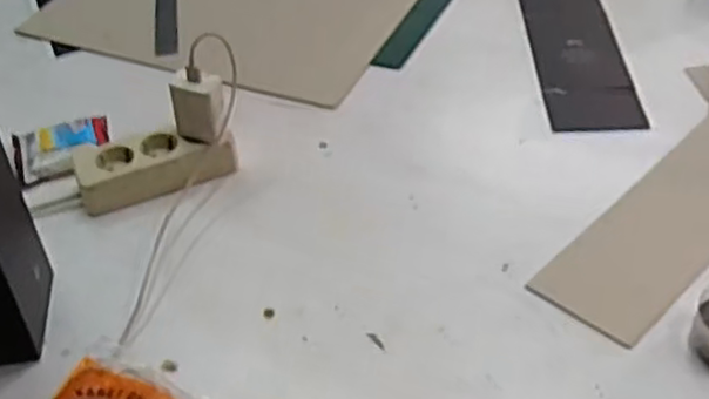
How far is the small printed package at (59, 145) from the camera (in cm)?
83.7
